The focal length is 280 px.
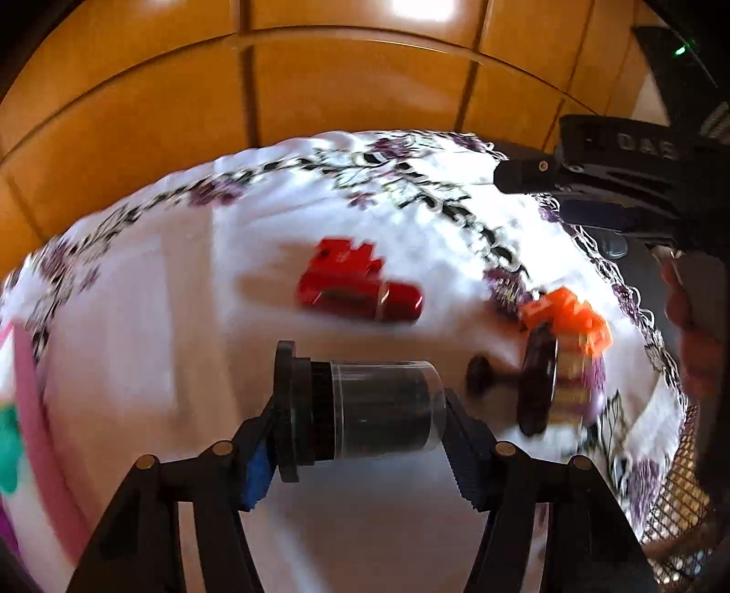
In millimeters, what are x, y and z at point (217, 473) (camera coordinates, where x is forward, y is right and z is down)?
(61, -40, 42)

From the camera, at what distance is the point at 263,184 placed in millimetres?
235

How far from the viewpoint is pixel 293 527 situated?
100 millimetres

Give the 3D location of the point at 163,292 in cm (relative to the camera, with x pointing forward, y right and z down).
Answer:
(16.0, -14.0, -1.9)

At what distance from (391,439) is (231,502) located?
6.0cm

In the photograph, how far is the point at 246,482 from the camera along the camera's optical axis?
0.063 metres

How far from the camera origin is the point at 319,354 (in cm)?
15.2

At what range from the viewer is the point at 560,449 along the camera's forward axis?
128 mm

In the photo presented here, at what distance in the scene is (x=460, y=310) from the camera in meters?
0.179

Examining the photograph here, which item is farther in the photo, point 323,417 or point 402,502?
point 402,502

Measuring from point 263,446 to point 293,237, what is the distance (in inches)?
6.23

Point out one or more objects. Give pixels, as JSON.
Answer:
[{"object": "clear-capped black cylinder", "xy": [365, 405]}]

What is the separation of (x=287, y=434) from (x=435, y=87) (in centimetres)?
52.7

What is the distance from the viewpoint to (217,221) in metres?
0.202

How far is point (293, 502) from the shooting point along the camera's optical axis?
4.21 inches

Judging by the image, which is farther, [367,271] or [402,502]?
[367,271]

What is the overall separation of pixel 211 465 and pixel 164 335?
11.7cm

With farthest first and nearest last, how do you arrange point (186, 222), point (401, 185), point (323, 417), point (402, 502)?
point (401, 185) → point (186, 222) → point (402, 502) → point (323, 417)
